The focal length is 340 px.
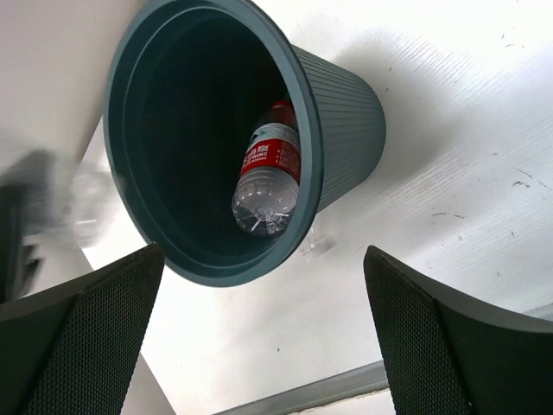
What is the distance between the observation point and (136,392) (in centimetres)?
94.4

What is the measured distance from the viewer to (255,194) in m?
0.299

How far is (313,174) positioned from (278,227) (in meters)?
0.111

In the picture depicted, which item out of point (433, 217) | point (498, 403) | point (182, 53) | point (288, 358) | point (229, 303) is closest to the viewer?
point (498, 403)

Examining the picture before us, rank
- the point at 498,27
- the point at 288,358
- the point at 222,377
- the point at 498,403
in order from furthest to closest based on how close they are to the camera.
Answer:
1. the point at 222,377
2. the point at 288,358
3. the point at 498,27
4. the point at 498,403

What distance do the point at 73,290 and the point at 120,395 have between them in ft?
0.144

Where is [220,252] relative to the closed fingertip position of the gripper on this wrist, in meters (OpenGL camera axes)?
(-0.046, -0.020, -0.168)

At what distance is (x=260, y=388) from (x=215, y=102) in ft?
1.852

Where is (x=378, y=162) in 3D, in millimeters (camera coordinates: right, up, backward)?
(129, 63, -427)

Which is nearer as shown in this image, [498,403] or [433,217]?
[498,403]

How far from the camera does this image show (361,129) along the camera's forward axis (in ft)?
1.050

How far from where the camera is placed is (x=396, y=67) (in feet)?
1.269

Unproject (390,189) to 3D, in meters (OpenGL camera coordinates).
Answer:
(0.144, 0.029, -0.427)

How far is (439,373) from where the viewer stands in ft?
0.268

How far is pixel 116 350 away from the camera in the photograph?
107 millimetres

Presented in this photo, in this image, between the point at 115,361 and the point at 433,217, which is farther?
the point at 433,217

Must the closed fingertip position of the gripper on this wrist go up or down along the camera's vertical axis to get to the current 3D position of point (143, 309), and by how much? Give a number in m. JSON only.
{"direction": "down", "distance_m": 0.021}

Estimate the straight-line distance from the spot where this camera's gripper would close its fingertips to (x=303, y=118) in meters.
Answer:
0.095

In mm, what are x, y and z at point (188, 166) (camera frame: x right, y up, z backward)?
(-98, 52, -378)

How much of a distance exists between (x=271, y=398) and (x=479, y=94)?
2.048ft

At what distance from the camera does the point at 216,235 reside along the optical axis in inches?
13.59

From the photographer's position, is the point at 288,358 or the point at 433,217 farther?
the point at 288,358

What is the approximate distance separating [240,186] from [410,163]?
0.715 ft

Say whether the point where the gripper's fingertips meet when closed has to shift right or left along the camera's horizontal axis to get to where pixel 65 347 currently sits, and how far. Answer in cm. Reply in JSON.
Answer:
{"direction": "left", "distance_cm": 4.5}

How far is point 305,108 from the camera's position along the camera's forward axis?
202 mm

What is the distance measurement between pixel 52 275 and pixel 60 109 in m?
0.528

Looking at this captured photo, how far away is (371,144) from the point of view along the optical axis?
35.8 cm
